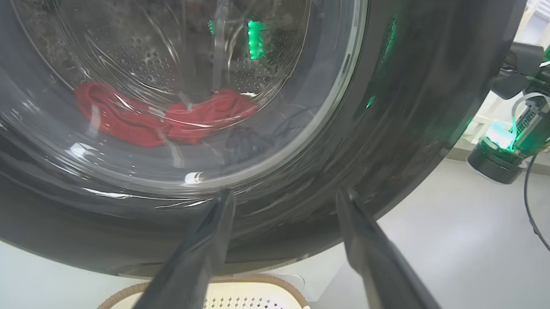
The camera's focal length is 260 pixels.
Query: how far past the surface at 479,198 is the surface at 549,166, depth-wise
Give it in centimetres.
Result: 37.9 centimetres
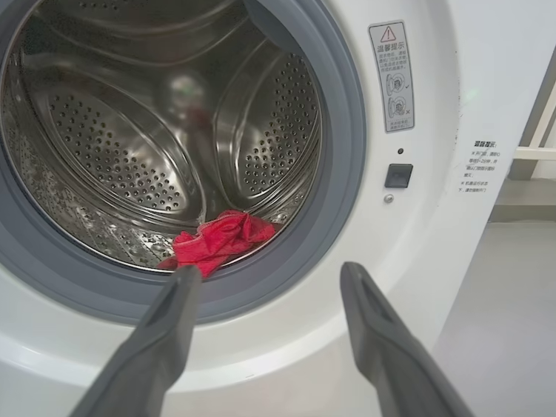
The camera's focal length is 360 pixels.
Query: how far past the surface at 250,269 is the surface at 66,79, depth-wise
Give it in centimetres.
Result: 15.9 centimetres
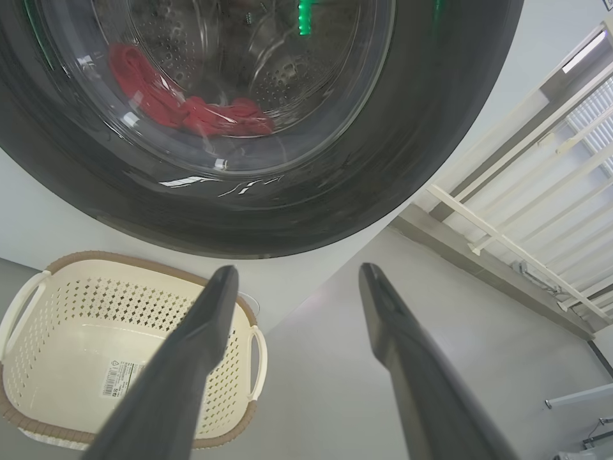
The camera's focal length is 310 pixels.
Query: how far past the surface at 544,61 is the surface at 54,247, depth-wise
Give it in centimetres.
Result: 11.5 centimetres
